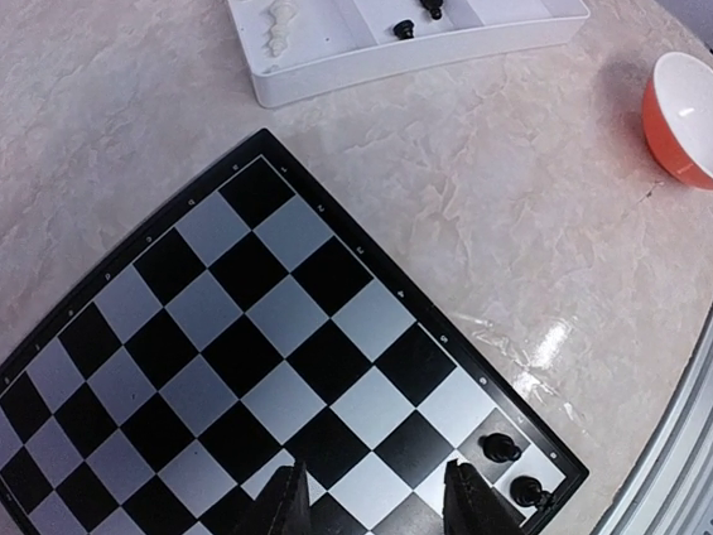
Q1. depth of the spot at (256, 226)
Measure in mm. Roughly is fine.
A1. About 237 millimetres.

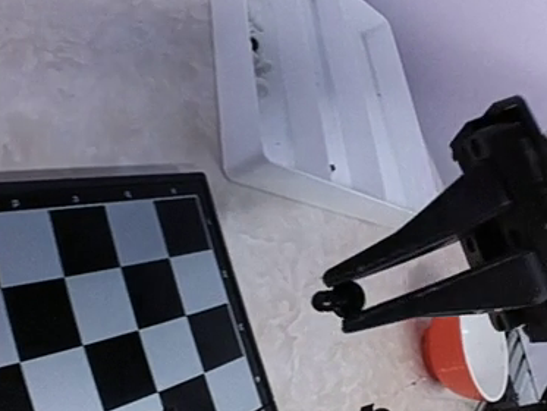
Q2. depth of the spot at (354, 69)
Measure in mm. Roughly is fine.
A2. About 496 millimetres.

